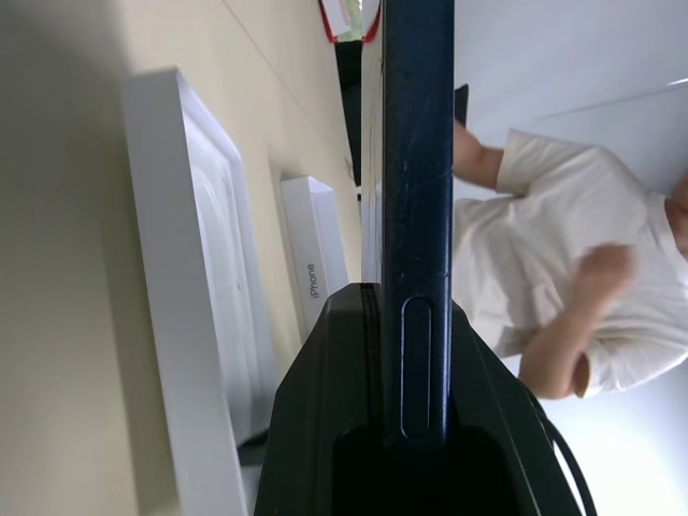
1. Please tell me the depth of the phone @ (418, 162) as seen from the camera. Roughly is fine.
6 centimeters
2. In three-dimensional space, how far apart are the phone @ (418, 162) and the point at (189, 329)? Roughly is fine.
10 centimeters
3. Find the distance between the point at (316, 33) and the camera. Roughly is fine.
61 centimeters
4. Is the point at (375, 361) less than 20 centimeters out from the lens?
yep
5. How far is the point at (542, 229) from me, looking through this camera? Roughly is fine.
86 centimeters
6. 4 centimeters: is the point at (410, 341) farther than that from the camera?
yep
